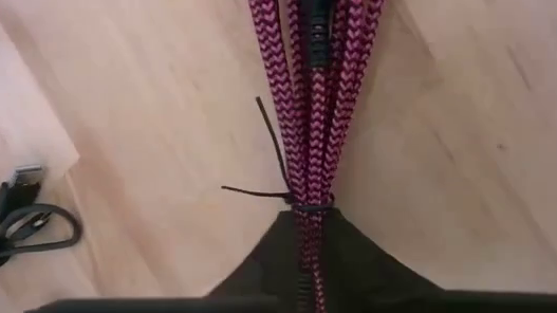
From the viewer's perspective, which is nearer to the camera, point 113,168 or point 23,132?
point 113,168

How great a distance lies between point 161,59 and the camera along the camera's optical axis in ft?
0.372

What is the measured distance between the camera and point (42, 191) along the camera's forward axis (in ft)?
0.530

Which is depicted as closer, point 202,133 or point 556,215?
point 556,215

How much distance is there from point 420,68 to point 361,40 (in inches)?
0.60

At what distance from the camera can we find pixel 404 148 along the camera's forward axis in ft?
0.289

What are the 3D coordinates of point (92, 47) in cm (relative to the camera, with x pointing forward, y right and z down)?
(12.5, -6.8, -4.0)

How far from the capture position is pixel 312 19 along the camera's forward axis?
0.274ft

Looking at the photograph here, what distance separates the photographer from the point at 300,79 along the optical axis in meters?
0.088

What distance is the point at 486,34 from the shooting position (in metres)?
0.075

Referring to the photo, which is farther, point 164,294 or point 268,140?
point 164,294

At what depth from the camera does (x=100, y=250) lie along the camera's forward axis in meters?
0.153

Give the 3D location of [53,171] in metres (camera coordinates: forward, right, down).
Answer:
(0.154, -0.103, 0.007)

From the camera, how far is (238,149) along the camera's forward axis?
0.109m

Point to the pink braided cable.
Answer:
(309, 91)

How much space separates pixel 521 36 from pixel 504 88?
0.43 inches

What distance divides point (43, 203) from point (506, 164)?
189mm

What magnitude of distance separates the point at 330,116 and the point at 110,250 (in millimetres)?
120
